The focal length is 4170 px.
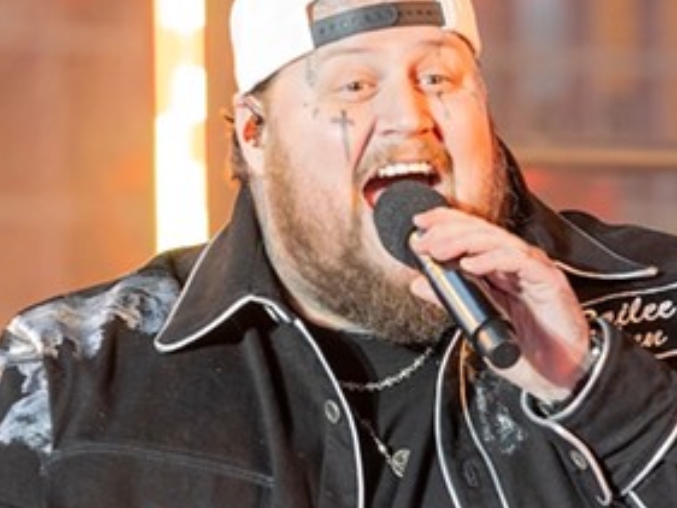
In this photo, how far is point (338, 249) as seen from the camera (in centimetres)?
375

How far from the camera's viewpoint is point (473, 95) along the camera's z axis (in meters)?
3.73

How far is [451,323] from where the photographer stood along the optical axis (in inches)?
147

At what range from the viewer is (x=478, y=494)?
3.55 metres

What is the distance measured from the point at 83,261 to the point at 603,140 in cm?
1500

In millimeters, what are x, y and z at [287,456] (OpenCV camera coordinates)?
(-43, 172, 3551)

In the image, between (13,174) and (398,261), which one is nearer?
(398,261)

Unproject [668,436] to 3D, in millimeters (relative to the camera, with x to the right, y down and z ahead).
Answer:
(262, 145, 3303)

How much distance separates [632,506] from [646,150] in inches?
153

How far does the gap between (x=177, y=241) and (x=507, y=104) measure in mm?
22896

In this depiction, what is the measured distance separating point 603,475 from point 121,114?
23949mm

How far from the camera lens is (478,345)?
318 centimetres

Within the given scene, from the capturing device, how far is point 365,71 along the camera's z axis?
3742mm

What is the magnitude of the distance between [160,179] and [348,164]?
201cm

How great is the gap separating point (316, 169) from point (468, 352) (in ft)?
0.71

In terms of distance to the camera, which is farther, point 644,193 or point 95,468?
point 644,193

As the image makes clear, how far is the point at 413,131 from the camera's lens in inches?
143

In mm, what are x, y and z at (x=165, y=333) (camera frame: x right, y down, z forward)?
(-155, 71, 3721)

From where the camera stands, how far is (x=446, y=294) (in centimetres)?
322

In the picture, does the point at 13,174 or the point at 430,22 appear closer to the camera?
the point at 430,22

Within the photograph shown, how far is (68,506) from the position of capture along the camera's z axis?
347cm
